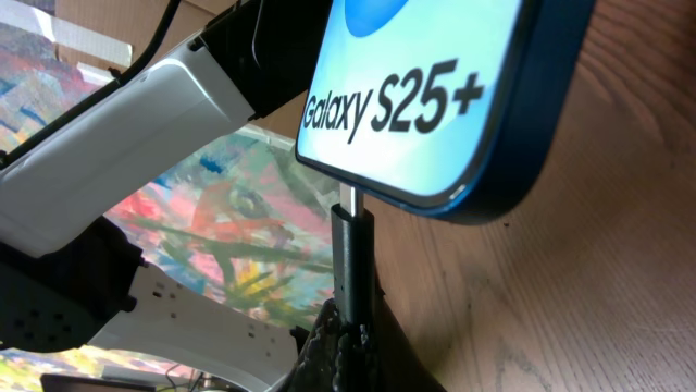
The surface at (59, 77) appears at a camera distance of 758 mm.
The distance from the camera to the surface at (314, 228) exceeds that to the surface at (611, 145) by 793 mm.
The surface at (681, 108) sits 271 mm from the camera.
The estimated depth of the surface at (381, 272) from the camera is 564 mm.
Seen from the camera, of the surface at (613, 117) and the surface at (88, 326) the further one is the surface at (613, 117).
